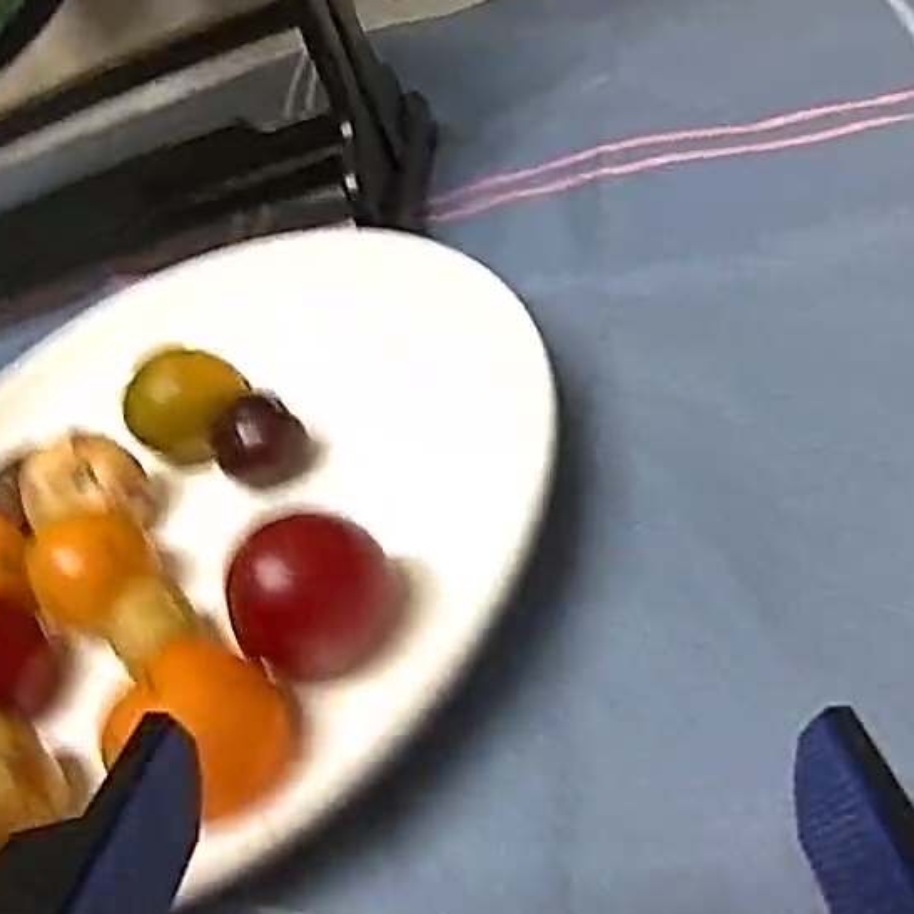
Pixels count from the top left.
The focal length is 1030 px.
Suppose the left side of the image were blacked out. Would the red fruit at (316, 589) be hidden? Format: JSON
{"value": "yes"}

Suppose the frame gets spun around a half turn. Would the red fruit at (316, 589) then be to the left or right of the orange at (84, 558)? Format: JSON
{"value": "left"}

Would the orange at (84, 558) be right of centre in a horizontally flipped copy of this image? Format: JSON
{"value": "yes"}

